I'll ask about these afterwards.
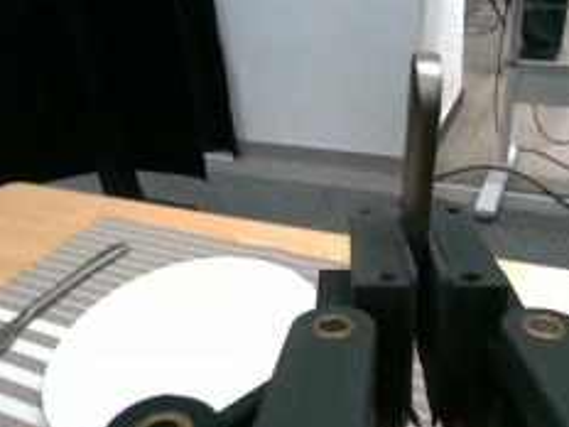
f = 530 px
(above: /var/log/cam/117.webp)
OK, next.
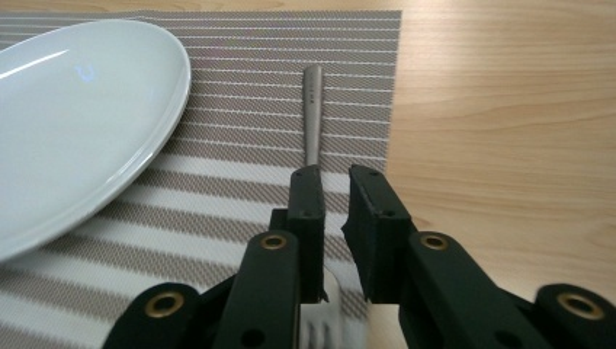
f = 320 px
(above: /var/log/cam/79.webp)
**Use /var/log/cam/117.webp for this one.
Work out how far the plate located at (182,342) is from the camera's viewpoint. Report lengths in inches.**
16.7 inches

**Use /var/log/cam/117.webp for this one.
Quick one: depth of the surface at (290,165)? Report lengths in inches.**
83.4 inches

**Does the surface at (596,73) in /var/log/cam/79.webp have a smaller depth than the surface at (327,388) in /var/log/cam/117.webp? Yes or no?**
no

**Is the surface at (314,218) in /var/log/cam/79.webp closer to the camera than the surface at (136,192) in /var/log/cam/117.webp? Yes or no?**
yes

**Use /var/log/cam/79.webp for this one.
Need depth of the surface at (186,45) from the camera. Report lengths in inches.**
9.8 inches

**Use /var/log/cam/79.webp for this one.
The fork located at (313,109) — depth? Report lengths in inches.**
7.3 inches

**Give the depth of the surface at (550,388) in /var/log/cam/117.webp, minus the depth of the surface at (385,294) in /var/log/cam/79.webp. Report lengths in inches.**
-0.9 inches

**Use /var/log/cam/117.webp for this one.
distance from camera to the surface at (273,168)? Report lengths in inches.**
84.0 inches

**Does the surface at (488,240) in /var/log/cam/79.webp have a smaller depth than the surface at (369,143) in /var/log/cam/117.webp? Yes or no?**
yes

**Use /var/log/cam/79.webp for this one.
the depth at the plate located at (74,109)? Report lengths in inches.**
8.5 inches

